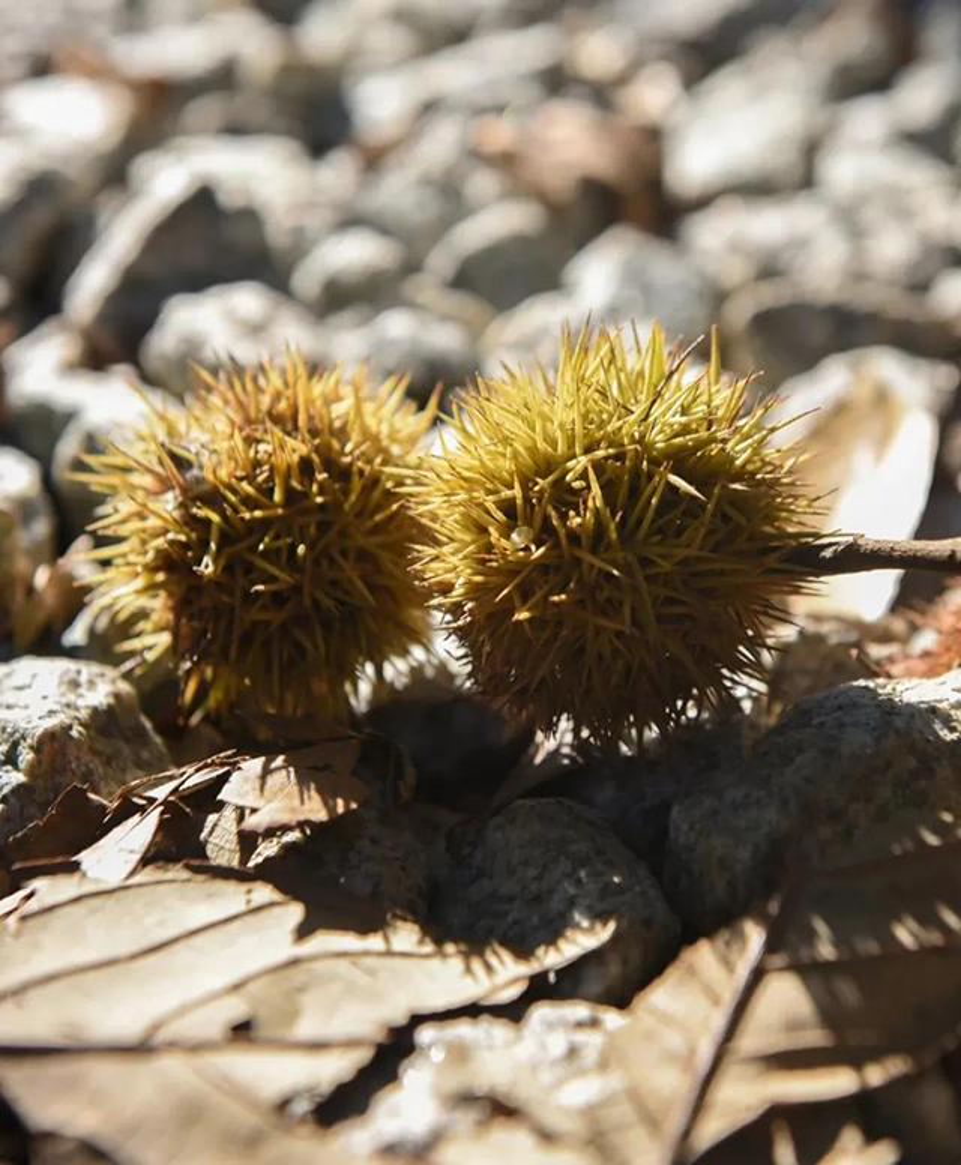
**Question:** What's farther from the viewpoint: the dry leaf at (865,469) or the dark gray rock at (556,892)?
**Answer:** the dry leaf

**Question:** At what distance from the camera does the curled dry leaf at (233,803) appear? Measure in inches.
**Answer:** Roughly 9.1 in.

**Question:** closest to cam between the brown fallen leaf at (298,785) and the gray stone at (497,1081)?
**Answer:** The gray stone, I think.

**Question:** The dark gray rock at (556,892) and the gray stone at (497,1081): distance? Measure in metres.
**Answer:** They're about 0.031 m apart.

